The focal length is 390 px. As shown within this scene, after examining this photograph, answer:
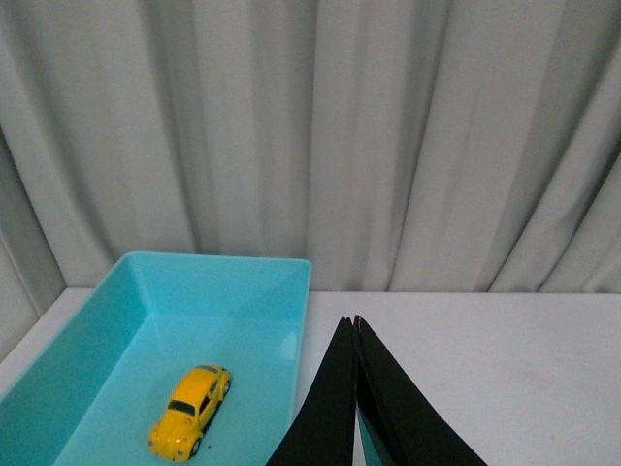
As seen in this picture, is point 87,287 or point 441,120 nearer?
point 441,120

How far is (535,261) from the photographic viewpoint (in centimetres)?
54.8

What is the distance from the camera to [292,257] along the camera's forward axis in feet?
1.814

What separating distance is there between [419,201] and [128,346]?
41.0 cm

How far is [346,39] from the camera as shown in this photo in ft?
1.246

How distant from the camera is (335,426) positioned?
0.064 metres

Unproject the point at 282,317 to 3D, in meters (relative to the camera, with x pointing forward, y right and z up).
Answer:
(0.525, -0.037, -0.107)

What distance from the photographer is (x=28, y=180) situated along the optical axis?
47.1 centimetres

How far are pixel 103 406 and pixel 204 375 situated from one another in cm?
12.2

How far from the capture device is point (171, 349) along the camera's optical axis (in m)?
0.490

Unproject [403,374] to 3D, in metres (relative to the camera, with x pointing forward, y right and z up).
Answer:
(0.077, 0.019, -0.027)

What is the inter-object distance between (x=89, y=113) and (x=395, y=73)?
33.9 cm

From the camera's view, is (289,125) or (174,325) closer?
(289,125)

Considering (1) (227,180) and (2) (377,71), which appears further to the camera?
(1) (227,180)

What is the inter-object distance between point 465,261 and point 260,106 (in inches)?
13.60

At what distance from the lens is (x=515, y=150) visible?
17.34 inches

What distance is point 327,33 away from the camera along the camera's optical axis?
1.237 feet

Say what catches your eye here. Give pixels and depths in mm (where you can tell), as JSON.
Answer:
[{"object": "turquoise bin", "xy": [244, 282]}, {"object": "yellow beetle toy", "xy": [191, 423], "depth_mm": 369}]
